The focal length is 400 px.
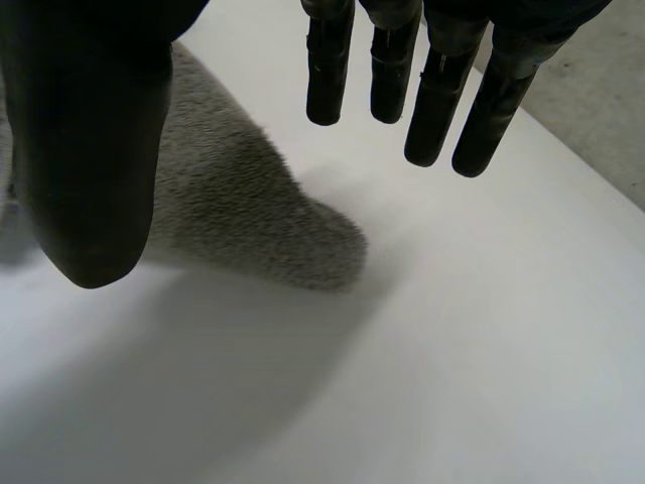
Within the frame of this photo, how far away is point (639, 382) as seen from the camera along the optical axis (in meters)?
0.354

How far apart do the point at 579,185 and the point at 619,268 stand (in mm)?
136

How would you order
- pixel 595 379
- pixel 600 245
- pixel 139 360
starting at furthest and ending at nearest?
pixel 600 245 → pixel 595 379 → pixel 139 360

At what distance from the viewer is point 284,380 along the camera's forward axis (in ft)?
0.773

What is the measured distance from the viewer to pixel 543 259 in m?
0.400

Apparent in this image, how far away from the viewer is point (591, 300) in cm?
39.1

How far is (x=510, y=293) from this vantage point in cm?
35.2

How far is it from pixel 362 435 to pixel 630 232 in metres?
0.480

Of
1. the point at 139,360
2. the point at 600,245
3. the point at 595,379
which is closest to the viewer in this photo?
the point at 139,360

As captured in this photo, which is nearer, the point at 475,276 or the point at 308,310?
the point at 308,310

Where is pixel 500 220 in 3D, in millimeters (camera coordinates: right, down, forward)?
(186, -19, 406)

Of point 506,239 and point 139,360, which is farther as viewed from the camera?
point 506,239

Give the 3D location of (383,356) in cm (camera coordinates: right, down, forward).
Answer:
(4.4, 8.0, 27.0)

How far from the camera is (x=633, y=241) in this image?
0.498m

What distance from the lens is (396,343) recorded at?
0.919 ft

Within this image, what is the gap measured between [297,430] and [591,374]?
26.9 cm

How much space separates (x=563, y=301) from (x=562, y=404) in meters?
0.105

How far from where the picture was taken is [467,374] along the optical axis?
29.0 cm

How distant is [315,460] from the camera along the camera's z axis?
22.2 cm

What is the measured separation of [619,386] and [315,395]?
284mm

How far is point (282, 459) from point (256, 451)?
0.015m

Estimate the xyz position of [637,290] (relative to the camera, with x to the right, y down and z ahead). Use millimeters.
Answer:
(352, 58, 435)

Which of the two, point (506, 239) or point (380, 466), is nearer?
point (380, 466)
